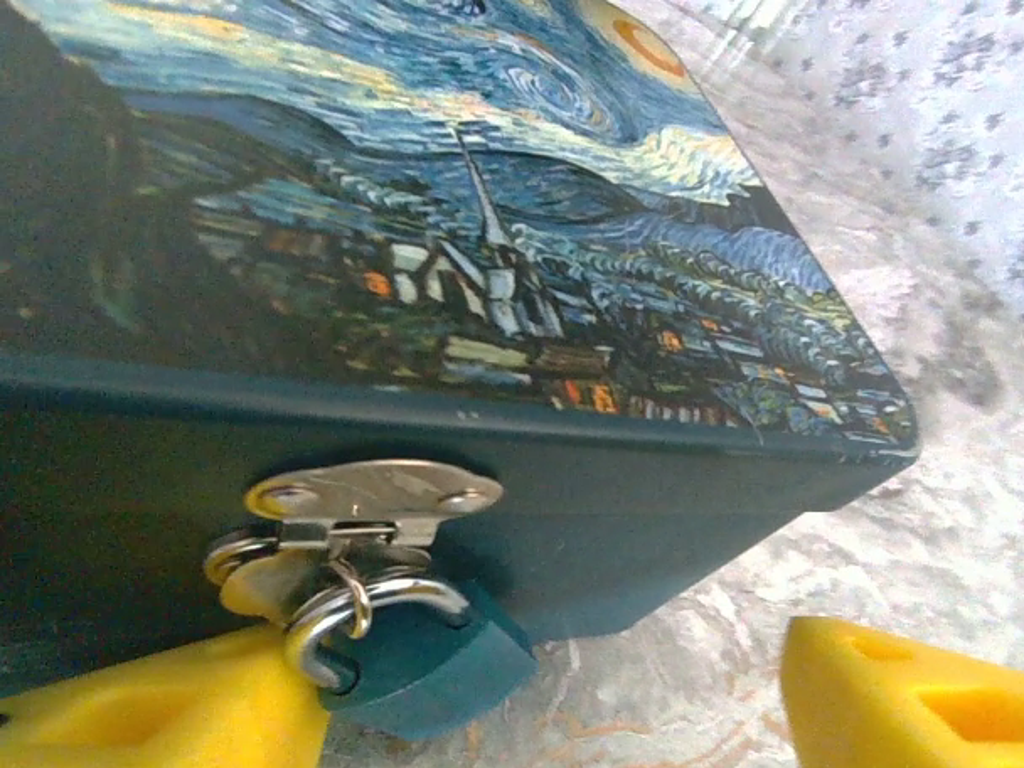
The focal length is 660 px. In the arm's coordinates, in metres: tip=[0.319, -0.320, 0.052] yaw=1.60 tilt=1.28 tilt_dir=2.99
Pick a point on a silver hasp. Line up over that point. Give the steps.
Silver hasp: pixel (374, 499)
Spot straight below the gripper: (457, 727)
Gap right in the image ≈ -0.035 m
Gap up in the image ≈ -0.003 m
Image right, in the arm's axes = (cos(yaw), sin(yaw)) = (cos(1.60), sin(1.60)) = (-0.029, 1.000)
Image up, in the arm's axes = (-sin(yaw), cos(yaw)) = (-1.000, -0.029)
Move = gap right × image right + gap up × image up = -0.035 × (-0.029, 1.000) + (-0.003) × (-1.000, -0.029) = (0.004, -0.035) m
Target = tip + move = (0.319, -0.320) + (0.004, -0.035) = (0.323, -0.355) m
Distance to move = √(0.004² + (-0.035)²) = 0.035 m
Lined up before the move (within 0.02 m)? 0.035 ≥ 0.02, so no
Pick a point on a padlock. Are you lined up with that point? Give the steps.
Padlock: pixel (423, 666)
Spot straight below the gripper: (457, 727)
Gap right in the image ≈ -0.019 m
Gap up in the image ≈ -0.006 m (measured parallel to the ground, though from here the point appears above the landing spot)
Image right, in the arm's axes = (cos(yaw), sin(yaw)) = (cos(1.60), sin(1.60)) = (-0.029, 1.000)
Image up, in the arm's axes = (-sin(yaw), cos(yaw)) = (-1.000, -0.029)
Move = gap right × image right + gap up × image up = -0.019 × (-0.029, 1.000) + (-0.006) × (-1.000, -0.029) = (0.007, -0.019) m
Target = tip + move = (0.319, -0.320) + (0.007, -0.019) = (0.326, -0.339) m
Distance to move = √(0.007² + (-0.019)²) = 0.02025 m
Lined up (within 0.02 m)? 0.02025 ≥ 0.02, so no
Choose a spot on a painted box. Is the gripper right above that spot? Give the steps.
Painted box: pixel (507, 253)
Spot straight below the gripper: (457, 727)
Gap right in the image ≈ -0.029 m (measured parallel to the ground, though from here the point appears right of the landing spot)
Gap up in the image ≈ 0.024 m
Image right, in the arm's axes = (cos(yaw), sin(yaw)) = (cos(1.60), sin(1.60)) = (-0.029, 1.000)
Image up, in the arm's axes = (-sin(yaw), cos(yaw)) = (-1.000, -0.029)
Move = gap right × image right + gap up × image up = -0.029 × (-0.029, 1.000) + 0.024 × (-1.000, -0.029) = (-0.023, -0.030) m
Target = tip + move = (0.319, -0.320) + (-0.023, -0.030) = (0.296, -0.350) m
Distance to move = √((-0.023)² + (-0.030)²) = 0.038 m
Lined up (within 0.02 m)? 0.038 ≥ 0.02, so no
